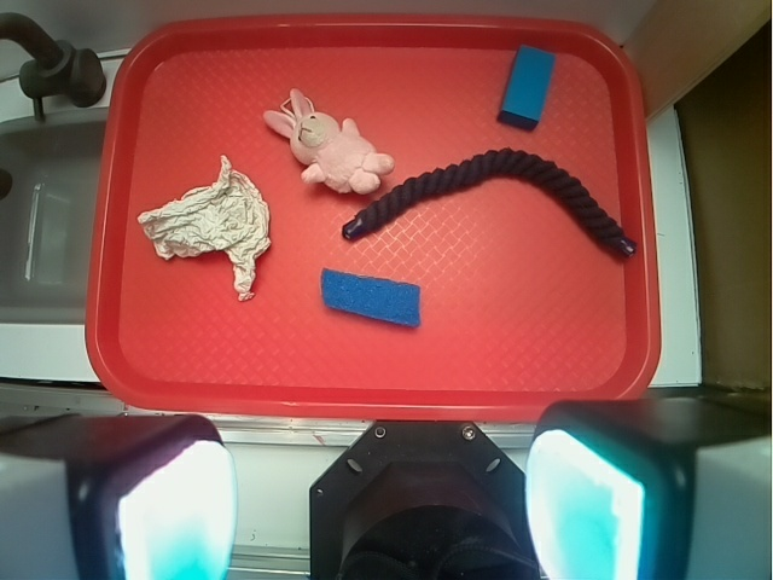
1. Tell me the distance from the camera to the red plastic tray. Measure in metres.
0.278 m.
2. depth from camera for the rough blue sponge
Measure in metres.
0.270 m.
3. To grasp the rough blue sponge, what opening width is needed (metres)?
0.028 m.
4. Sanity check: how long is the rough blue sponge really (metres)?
0.067 m.
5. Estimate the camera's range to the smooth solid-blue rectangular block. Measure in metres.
0.293 m.
